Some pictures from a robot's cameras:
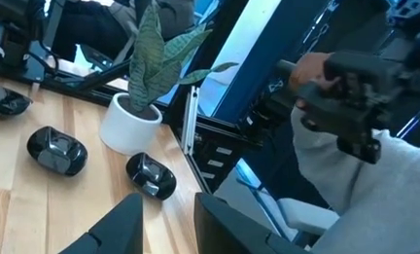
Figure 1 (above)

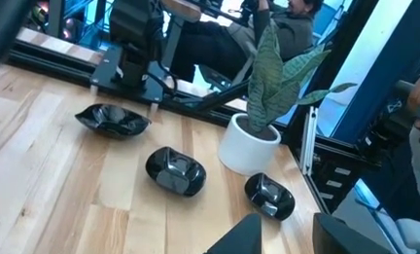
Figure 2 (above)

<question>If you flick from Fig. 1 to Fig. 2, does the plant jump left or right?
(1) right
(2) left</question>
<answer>(1) right</answer>
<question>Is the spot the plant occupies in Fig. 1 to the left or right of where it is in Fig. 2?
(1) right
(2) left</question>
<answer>(2) left</answer>
